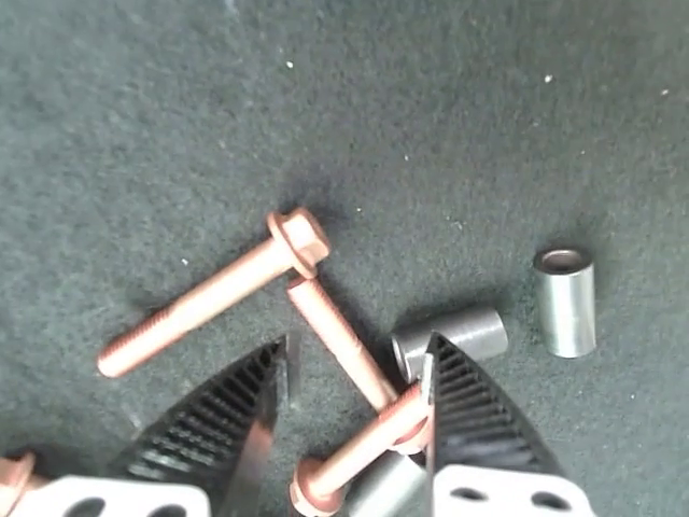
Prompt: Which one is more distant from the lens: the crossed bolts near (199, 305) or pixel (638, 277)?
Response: pixel (638, 277)

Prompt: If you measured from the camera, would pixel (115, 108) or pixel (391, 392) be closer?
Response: pixel (115, 108)

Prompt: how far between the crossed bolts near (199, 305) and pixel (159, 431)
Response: roughly 7.4 cm

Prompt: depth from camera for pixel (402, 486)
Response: roughly 21.1 cm

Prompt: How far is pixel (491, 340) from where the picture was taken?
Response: roughly 18.3 cm

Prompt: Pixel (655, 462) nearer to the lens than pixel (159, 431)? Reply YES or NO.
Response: NO

